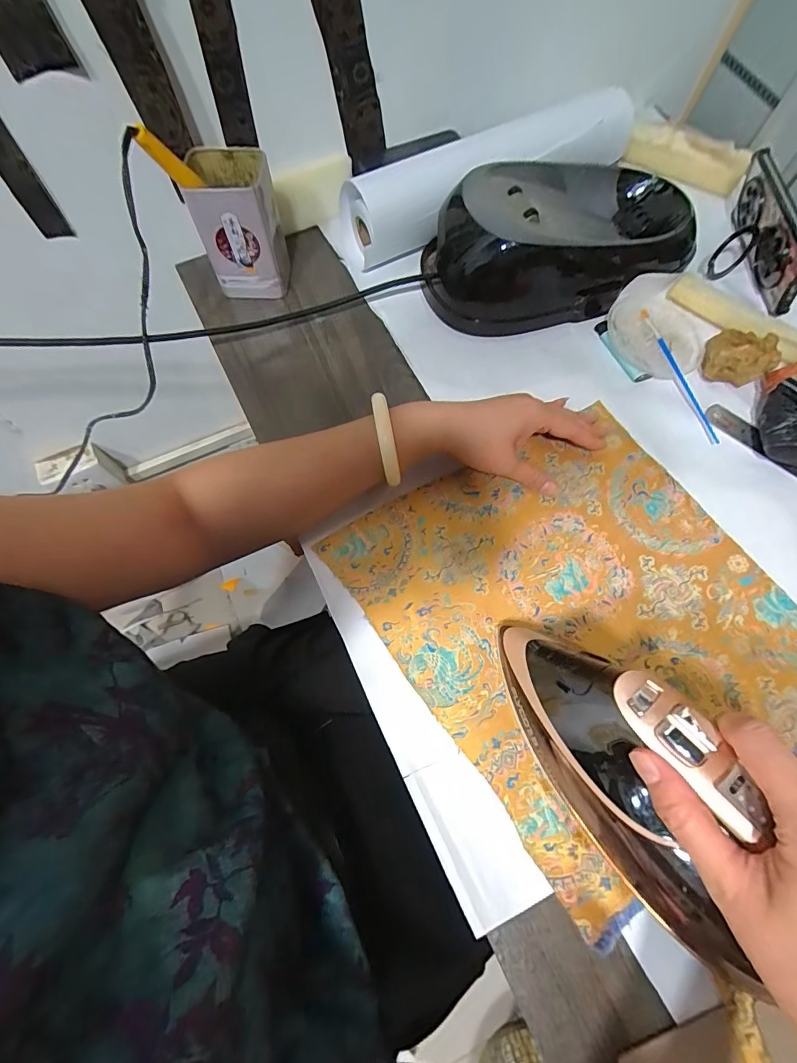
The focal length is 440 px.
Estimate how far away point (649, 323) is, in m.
0.456
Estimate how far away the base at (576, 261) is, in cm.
46.1
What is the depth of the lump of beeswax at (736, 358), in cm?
43.8
